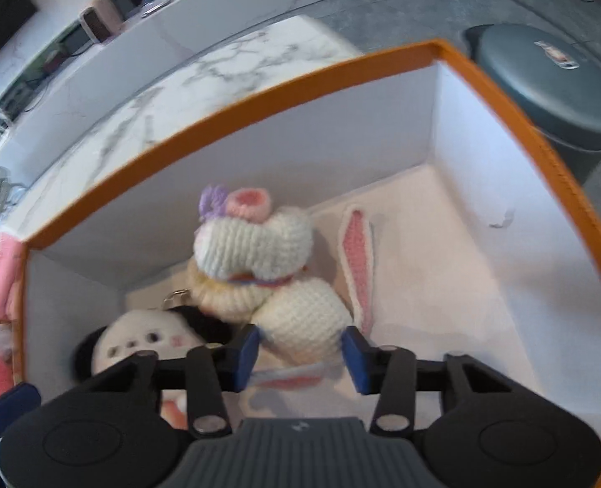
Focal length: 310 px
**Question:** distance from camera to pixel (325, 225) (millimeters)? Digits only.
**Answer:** 232

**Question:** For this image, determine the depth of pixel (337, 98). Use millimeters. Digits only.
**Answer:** 157

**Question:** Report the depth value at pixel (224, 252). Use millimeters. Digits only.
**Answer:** 149

